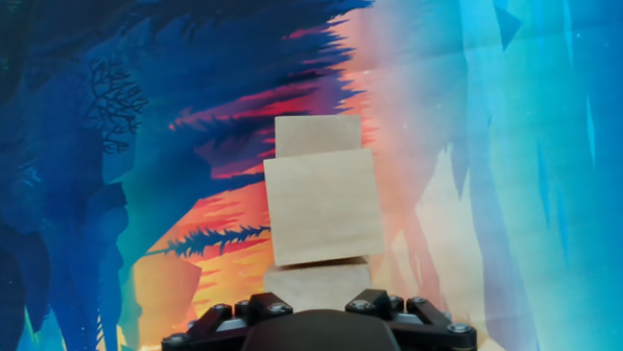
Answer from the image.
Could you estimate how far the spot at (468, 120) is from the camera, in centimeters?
About 38 cm from the camera.
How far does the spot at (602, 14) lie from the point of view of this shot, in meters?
The camera is 0.39 m from the spot at (602, 14).
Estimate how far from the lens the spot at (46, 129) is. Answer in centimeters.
That's 37 cm.
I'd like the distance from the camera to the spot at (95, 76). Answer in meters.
0.38 m or so.
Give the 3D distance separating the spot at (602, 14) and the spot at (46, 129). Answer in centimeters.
Straight line: 46 cm.
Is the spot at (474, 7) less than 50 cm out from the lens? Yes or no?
yes
